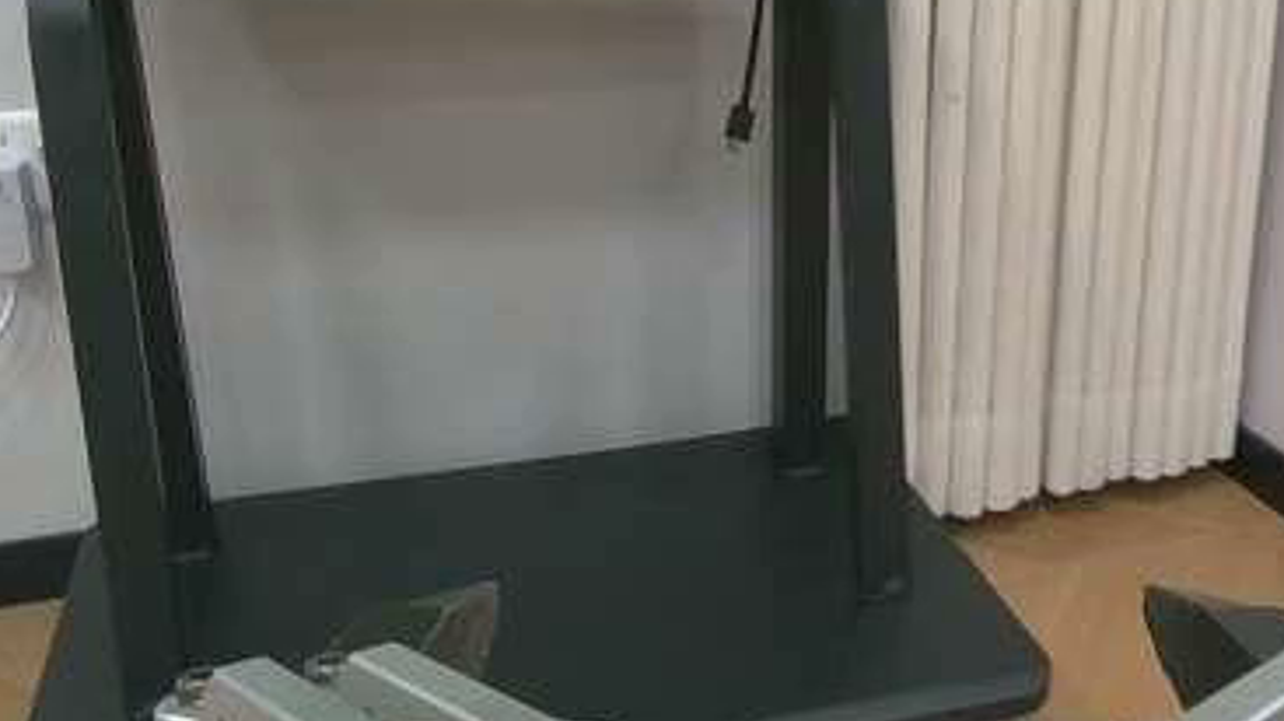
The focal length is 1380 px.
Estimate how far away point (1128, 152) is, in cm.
121.6
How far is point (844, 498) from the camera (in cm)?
120.2
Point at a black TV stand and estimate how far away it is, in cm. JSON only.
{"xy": [746, 575], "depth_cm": 108.7}
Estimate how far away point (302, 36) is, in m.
1.109
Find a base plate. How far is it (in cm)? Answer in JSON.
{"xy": [676, 575], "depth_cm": 108.7}
